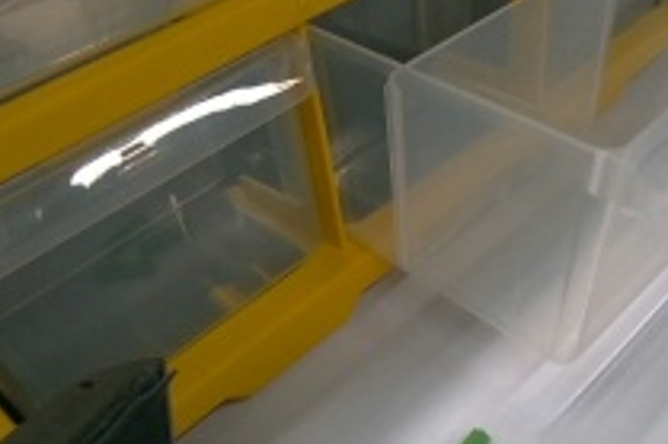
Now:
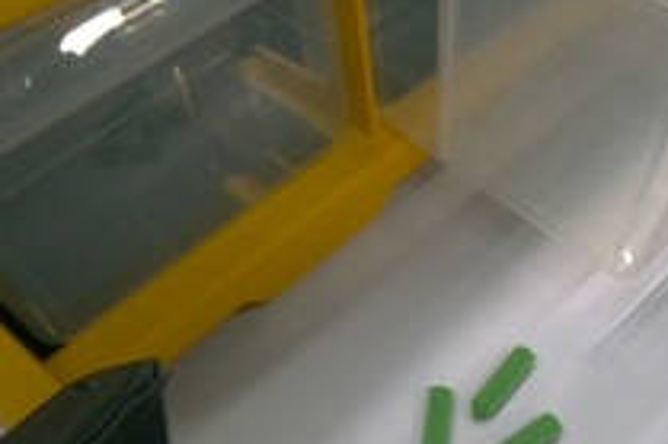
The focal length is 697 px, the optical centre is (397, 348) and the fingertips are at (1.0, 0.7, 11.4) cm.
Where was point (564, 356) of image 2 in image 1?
[518, 436]
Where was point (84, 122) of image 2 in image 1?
[90, 243]
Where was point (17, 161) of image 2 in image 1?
[30, 276]
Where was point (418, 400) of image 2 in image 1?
out of view
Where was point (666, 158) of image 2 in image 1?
[580, 259]
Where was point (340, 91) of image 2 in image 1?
[312, 211]
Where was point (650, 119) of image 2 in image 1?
[568, 228]
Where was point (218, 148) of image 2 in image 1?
[207, 263]
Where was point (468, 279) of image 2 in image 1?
[430, 372]
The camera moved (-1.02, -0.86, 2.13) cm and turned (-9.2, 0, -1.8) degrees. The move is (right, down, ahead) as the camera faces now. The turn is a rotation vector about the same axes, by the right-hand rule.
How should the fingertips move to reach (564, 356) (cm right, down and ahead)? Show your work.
Same point in image 1: (518, 436)
Lens distortion: small
With the camera's turn undone = (518, 436) rotated by (9.2, 0, 1.8) degrees = (516, 327)
Shift in x = 516 - 564 = -48 px
Pixels from centre = 516 - 397 = 119 px
Depth = (focal length × move right - pixels from centre × move ahead) / shift = (697 × (-1.02) - 119 × 2.13) / (-48) = (-710.94 - 253.47) / (-48) = -964.41 / (-48) = 20.1 cm
Right of the camera = (x - centre x) × depth / focal length = (564 - 397) × 20.1 / 697 = 4.8 cm
Down from the camera = (y - centre y) × depth / focal length = (356 - 348) × 20.1 / 697 = 0.2 cm
From the fingertips = (right, down, depth) - fingertips = (4.8, 0.2, 20.1) - (1.0, 0.7, 11.4) = (3.8, -0.5, 8.7) cm
Is that point where the fingertips would close? no
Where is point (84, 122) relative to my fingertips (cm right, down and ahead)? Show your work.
Same point in image 1: (90, 243)
Lens distortion: small
With the camera's turn undone = (90, 243) rotated by (9.2, 0, 1.8) degrees = (83, 114)
Shift in y = 114 - 122 = -8 px, too small to triangulate
Depth ≈ 15.7 cm
Right of the camera = (x - centre x) × depth / focal length = (84 - 397) × 15.7 / 697 = -7.1 cm
Down from the camera = (y - centre y) × depth / focal length = (122 - 348) × 15.7 / 697 = -5.1 cm
From the fingertips = (right, down, depth) - fingertips = (-7.1, -5.1, 15.7) - (1.0, 0.7, 11.4) = (-8.1, -5.8, 4.3) cm
Is that point where the fingertips would close? no
